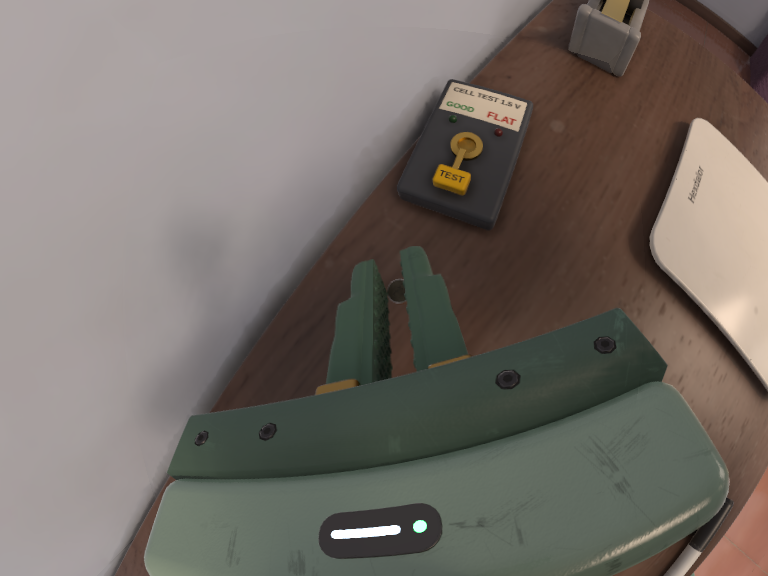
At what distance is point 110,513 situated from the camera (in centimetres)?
20.5

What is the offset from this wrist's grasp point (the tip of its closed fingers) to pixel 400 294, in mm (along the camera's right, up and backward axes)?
(3, -10, -1)

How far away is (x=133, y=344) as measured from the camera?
0.500ft

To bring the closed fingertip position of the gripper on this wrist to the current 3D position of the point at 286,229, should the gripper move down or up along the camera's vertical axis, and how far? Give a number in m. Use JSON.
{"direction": "up", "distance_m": 0.032}

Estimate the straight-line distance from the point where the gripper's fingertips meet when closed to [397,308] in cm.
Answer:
7.2

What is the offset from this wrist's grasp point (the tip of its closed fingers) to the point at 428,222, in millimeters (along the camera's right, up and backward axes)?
(27, 38, -74)

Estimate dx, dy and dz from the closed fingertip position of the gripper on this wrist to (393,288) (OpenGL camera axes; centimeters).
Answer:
(0.0, -0.7, -0.3)

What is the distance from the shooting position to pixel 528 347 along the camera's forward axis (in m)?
0.061

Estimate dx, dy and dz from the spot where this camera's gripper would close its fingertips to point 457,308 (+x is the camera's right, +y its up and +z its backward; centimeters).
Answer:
(4.4, -2.0, -6.1)

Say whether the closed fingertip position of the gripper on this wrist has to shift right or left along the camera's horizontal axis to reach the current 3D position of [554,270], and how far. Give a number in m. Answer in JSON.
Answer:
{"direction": "right", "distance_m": 0.110}

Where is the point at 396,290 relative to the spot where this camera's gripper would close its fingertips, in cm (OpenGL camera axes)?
(0.2, -0.8, -0.2)

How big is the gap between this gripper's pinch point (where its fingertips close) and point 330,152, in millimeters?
99

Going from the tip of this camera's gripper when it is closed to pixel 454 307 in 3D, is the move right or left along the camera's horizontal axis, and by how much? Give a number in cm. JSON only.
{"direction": "right", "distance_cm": 4.2}

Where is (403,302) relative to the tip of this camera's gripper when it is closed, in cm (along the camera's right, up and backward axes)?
(0.5, -1.4, -0.1)

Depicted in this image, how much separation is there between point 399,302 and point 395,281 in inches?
0.40

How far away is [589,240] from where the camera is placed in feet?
0.656

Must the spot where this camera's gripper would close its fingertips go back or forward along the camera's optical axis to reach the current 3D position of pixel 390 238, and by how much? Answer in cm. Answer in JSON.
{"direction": "forward", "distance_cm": 7.8}

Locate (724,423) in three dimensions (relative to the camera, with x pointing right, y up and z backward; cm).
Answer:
(27.1, -10.8, -14.8)
